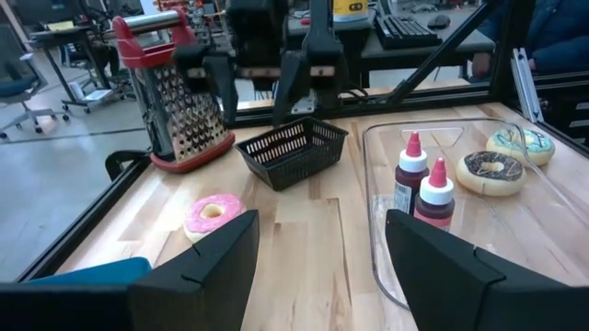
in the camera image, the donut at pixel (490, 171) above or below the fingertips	above
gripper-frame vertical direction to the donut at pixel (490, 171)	down
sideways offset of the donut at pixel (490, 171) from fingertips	240 mm right
